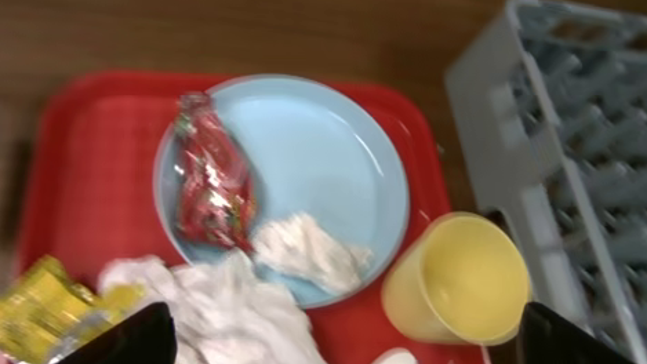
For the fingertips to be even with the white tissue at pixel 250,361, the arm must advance 0.118 meters.
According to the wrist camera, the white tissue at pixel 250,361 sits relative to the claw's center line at 0.150 meters down.
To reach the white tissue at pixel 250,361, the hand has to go left.
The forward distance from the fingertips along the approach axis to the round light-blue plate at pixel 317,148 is 0.268 meters.
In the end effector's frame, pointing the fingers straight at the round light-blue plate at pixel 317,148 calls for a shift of 0.027 meters to the left and 0.076 meters down.
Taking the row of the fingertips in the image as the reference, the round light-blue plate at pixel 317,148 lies above it.
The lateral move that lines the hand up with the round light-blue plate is 0.027 meters to the left.
